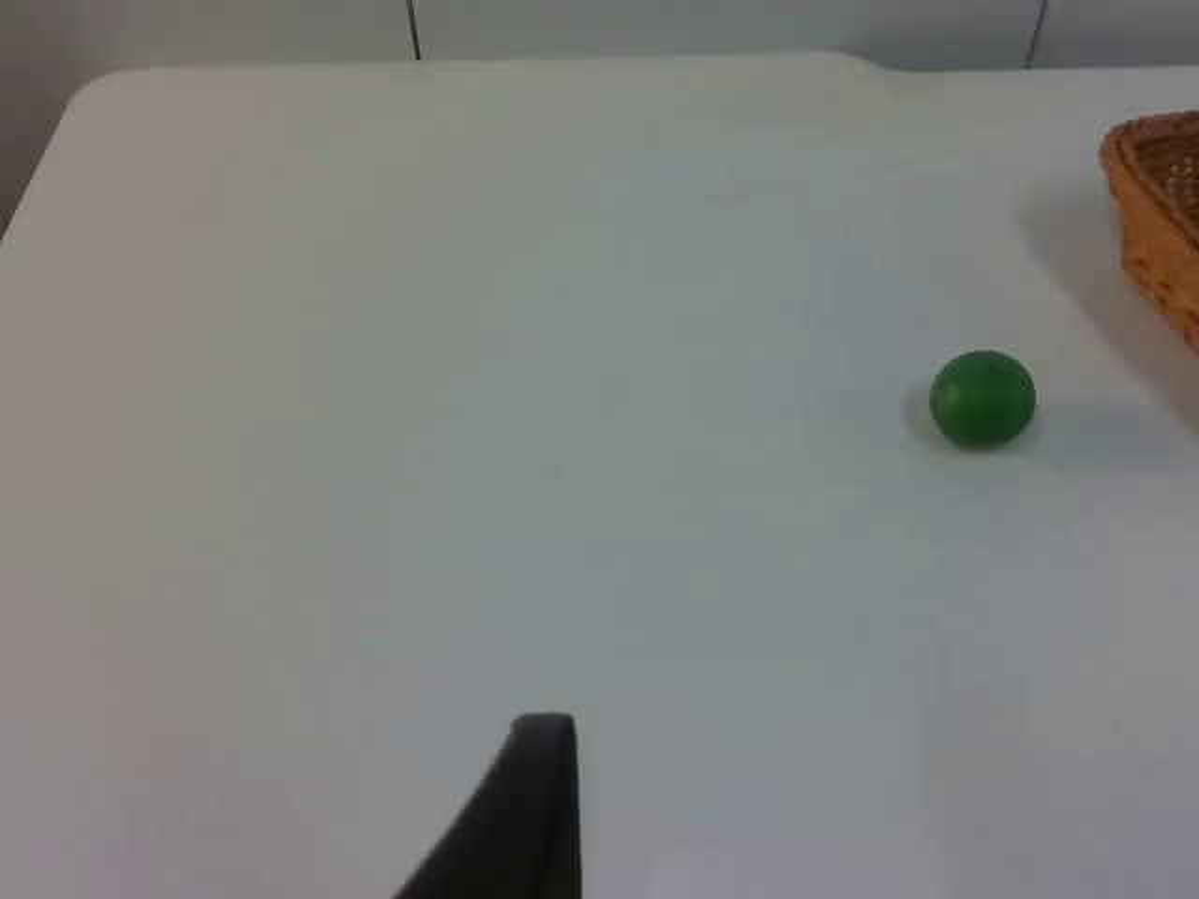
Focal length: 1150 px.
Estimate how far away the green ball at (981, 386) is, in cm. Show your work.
Real span ~ 4.4 cm
Edges: (981, 351), (981, 450)
Apparent span = 450 - 351 = 99 px
Distance from the camera = focal length * real span / apparent span = 1150 * 4.4 / 99 = 51.1 cm
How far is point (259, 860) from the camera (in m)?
0.384
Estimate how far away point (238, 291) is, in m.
0.580
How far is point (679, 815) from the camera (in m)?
0.398
